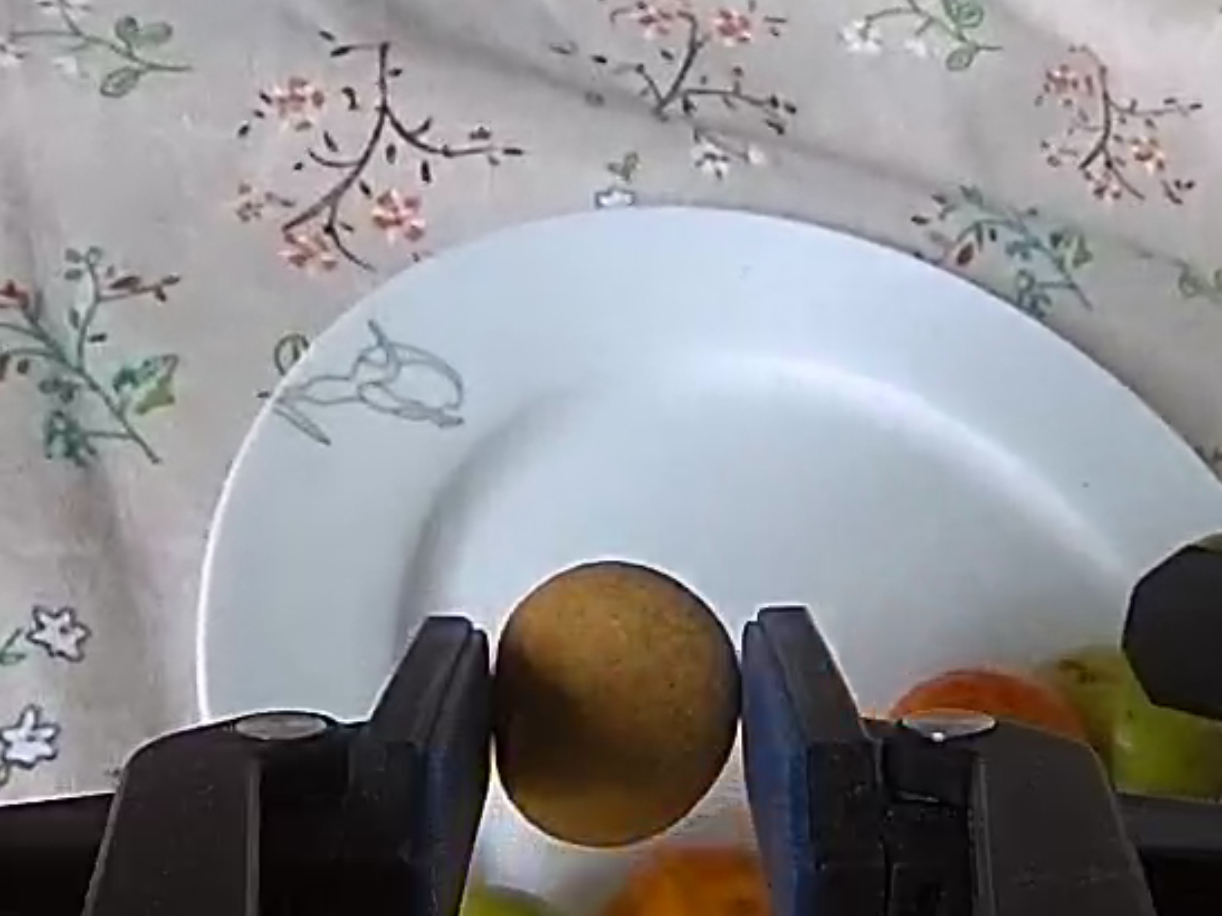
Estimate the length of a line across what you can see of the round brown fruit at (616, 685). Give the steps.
Real size ≈ 2.6 cm
Opposite edges: (616, 561), (616, 847)
Apparent size = 847 - 561 = 286 px
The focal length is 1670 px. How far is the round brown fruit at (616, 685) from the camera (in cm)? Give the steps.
Depth = focal length × real size / apparent size = 1670 × 2.6 / 286 = 15.2 cm
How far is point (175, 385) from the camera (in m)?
0.27
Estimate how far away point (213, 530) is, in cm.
23.7
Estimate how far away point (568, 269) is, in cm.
30.2
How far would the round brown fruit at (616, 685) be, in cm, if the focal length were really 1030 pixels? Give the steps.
Depth = focal length × real size / apparent size = 1030 × 2.6 / 286 = 9.4 cm
